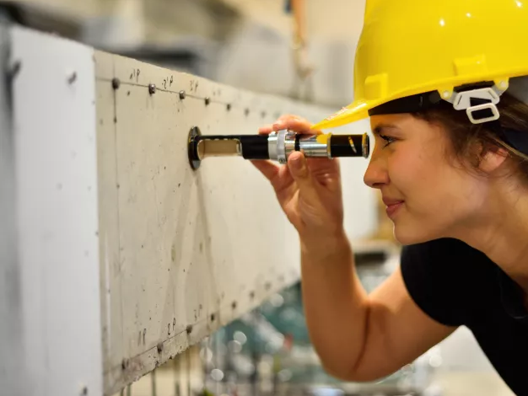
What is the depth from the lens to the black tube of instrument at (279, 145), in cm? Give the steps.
Edge pixels: (188, 148), (370, 148)
Physical span across the view ≈ 27.7 cm
Span in pixels = 370 - 188 = 182 px
Focal length ≈ 690 px
Distance = focal length × physical span / span in pixels = 690 × 27.7 / 182 = 105.0 cm
